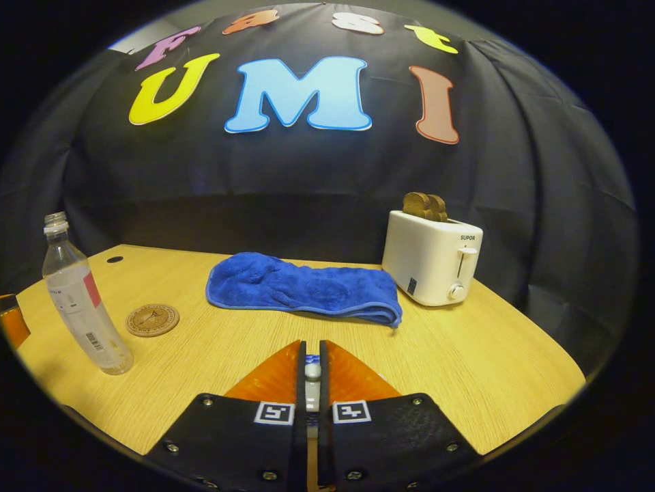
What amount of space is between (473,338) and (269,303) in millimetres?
335

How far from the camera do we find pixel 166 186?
459 mm

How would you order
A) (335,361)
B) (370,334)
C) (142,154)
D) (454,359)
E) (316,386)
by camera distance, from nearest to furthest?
(316,386) → (335,361) → (454,359) → (370,334) → (142,154)

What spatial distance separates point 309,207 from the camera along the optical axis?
0.508 metres

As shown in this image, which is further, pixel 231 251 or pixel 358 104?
pixel 231 251

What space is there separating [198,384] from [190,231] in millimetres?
484

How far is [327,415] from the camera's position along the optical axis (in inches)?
2.44

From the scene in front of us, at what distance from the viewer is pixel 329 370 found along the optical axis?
0.104 m

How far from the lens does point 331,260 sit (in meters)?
0.555

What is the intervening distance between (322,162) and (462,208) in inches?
16.44

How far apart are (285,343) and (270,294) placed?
120 millimetres

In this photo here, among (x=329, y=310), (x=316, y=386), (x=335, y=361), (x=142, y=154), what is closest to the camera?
(x=316, y=386)

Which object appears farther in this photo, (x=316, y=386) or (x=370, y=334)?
(x=370, y=334)

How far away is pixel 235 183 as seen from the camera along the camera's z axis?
0.478m

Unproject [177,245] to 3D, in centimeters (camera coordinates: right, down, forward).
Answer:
(-43.8, -0.4, 52.6)

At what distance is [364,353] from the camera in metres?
0.237

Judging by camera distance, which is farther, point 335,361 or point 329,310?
point 329,310

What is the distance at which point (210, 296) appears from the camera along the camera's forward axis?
1.038 ft

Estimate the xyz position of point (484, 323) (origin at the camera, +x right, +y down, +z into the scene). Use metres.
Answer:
(0.275, 0.147, 0.279)

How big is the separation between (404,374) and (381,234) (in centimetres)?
39.9

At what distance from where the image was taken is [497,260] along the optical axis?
505 mm

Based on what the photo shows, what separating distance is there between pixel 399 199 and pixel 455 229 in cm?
23.0

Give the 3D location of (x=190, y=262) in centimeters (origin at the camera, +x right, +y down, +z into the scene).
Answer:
(-35.0, 4.5, 47.7)
